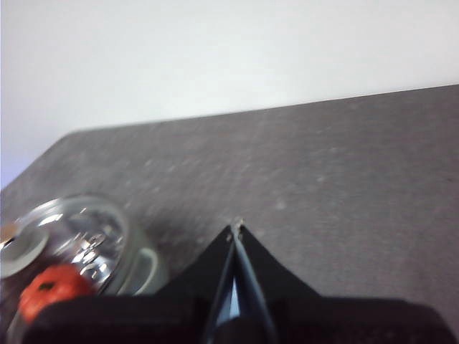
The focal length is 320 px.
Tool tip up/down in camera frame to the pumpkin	Down.
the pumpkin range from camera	384 millimetres.
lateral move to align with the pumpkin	214 millimetres left.
